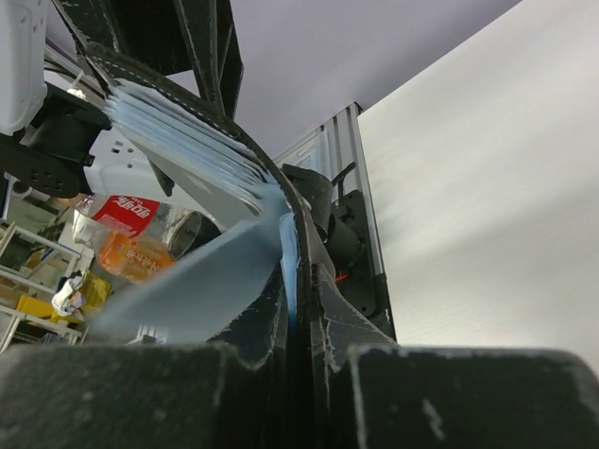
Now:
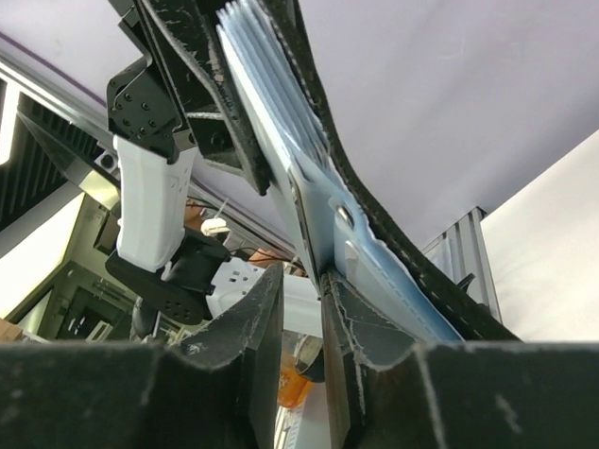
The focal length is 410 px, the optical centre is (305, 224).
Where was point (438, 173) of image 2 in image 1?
[325, 63]
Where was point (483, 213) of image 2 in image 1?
[360, 108]
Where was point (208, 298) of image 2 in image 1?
[86, 169]
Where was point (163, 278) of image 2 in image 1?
[25, 143]
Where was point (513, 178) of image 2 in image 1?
[390, 76]
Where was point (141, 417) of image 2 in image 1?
on the gripper
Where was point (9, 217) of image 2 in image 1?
out of view
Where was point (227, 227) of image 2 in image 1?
[85, 100]
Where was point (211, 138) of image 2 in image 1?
moved
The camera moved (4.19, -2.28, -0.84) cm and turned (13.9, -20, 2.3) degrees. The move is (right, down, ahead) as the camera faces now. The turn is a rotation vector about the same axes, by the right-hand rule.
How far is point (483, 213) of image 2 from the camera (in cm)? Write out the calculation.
In image 1: (360, 108)
Lens distortion: small
Corrected for the turn = (360, 108) rotated by (-13.9, 20, -2.3) degrees = (511, 199)
Shift in x = 511 - 483 = 28 px
Pixels from centre = 511 - 305 = 206 px
Depth = (focal length * move right - pixels from centre * move ahead) / shift = (410 * 4.19 - 206 * (-0.84)) / 28 = (1717.9 - (-173.04)) / 28 = 1890.94 / 28 = 67.5 cm
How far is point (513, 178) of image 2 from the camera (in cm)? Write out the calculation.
In image 1: (390, 76)
Lens distortion: small
Corrected for the turn = (390, 76) rotated by (-13.9, 20, -2.3) degrees = (543, 163)
Shift in x = 543 - 513 = 30 px
Pixels from centre = 543 - 305 = 238 px
Depth = (focal length * move right - pixels from centre * move ahead) / shift = (410 * 4.19 - 238 * (-0.84)) / 30 = (1717.9 - (-199.92)) / 30 = 1917.82 / 30 = 63.9 cm
